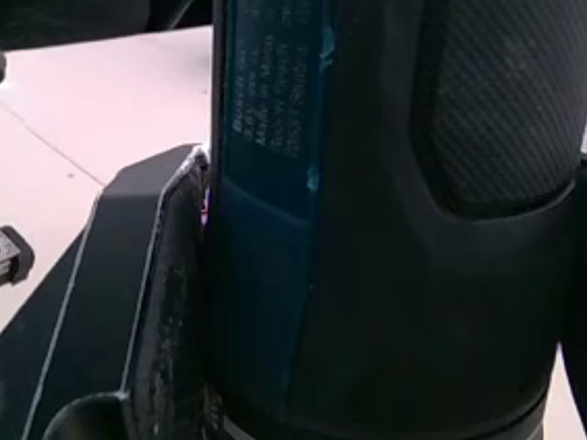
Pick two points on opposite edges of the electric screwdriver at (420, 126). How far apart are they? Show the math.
True size ≈ 3.3 cm
Endpoints: (216, 120), (581, 132)
Size in the image = √((581 - 216)² + (132 - 120)²) = 365 px
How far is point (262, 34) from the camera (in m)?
0.068
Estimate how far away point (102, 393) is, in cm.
5.8
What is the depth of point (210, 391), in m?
0.084
